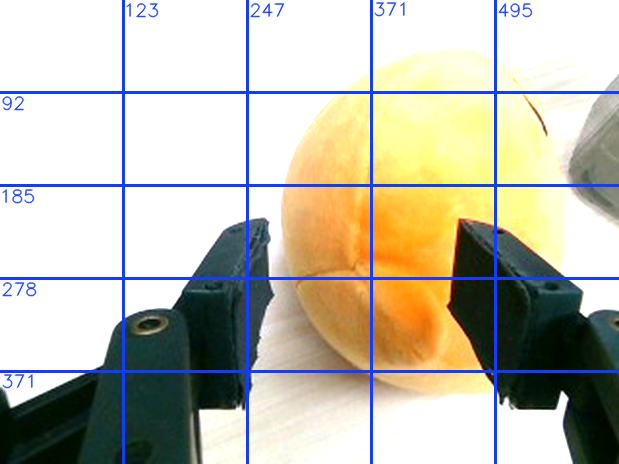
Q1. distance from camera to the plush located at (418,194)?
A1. Around 0.121 meters.

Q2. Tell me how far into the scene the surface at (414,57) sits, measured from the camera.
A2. About 0.154 meters from the camera.

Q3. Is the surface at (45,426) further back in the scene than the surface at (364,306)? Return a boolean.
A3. False

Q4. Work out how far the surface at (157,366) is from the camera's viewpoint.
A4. Depth: 0.062 meters.

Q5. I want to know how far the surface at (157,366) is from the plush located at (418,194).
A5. ~0.085 meters

